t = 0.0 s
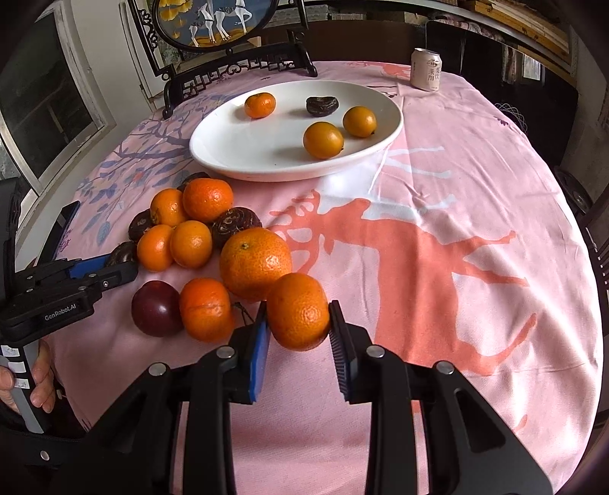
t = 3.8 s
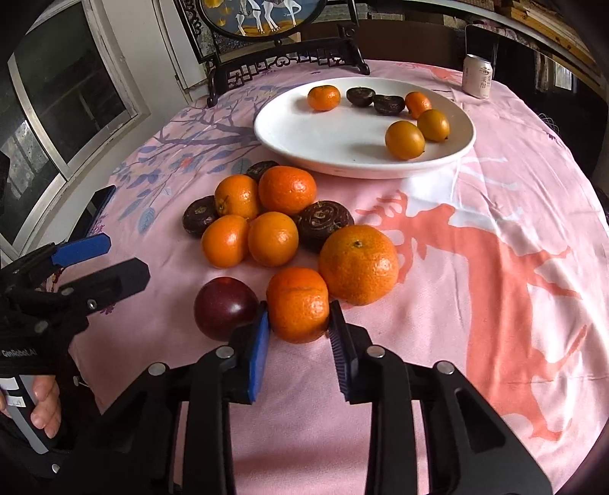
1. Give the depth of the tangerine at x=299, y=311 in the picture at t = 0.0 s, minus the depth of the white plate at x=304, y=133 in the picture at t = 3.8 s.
-6.1 inches
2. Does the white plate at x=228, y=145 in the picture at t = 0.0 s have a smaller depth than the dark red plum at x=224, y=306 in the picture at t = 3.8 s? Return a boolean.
false
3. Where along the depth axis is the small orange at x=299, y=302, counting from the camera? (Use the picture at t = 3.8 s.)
4.3 inches
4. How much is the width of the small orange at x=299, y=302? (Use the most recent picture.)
1.2 inches
